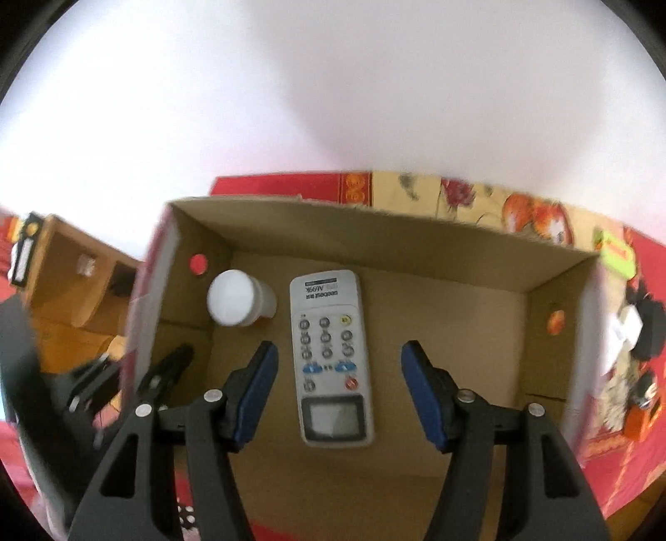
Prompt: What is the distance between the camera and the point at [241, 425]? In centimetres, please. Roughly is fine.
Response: 7 centimetres

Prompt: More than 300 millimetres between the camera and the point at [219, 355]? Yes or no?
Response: no

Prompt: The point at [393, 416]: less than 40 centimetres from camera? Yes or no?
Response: yes

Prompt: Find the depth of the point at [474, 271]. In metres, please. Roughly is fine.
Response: 0.16 metres

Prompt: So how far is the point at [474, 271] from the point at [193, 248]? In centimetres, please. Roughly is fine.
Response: 21 centimetres

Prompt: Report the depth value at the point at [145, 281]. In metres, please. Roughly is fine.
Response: 0.14 metres

